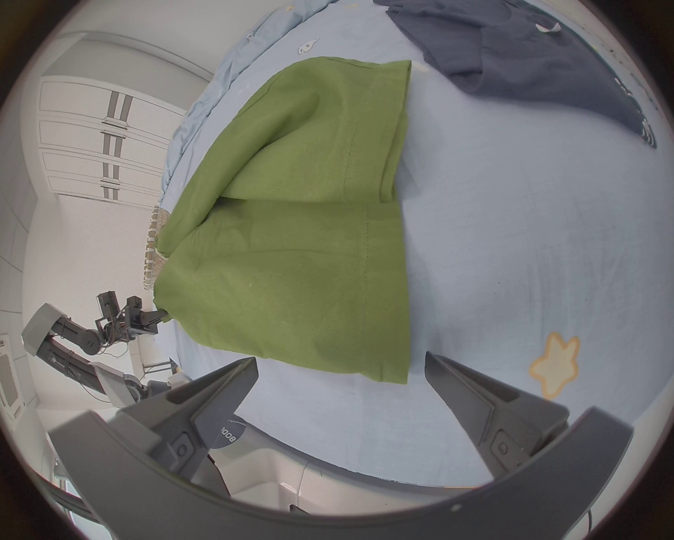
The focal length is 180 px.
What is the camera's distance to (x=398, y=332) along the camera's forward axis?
0.10m

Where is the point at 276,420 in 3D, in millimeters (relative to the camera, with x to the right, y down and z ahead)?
(-65, 161, 156)

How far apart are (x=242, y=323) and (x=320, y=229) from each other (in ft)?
0.37

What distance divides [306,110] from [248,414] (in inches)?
13.42

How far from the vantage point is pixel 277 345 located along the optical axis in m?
0.14

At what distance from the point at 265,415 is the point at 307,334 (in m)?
0.15

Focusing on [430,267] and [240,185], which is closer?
[430,267]

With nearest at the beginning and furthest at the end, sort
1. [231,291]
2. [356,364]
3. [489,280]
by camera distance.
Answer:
[489,280] → [356,364] → [231,291]

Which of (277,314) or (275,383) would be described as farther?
(275,383)

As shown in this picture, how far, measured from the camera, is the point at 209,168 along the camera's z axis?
0.16 meters

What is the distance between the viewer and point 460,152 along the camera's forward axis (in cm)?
8.5

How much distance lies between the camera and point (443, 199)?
0.299ft

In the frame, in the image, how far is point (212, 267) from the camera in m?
0.16

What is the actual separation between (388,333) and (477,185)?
0.323ft

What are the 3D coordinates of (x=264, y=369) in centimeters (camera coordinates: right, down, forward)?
(-7.4, 10.1, 16.5)

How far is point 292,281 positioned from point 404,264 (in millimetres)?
70

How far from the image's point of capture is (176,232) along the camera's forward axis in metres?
0.22

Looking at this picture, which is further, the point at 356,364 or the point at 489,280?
the point at 356,364

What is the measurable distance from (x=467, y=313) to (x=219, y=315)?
8.55 inches

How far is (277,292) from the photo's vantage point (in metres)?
0.12

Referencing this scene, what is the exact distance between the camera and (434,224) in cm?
9.4

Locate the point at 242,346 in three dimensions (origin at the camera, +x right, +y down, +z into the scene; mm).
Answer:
(-92, 74, 159)

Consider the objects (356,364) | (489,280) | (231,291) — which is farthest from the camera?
(231,291)
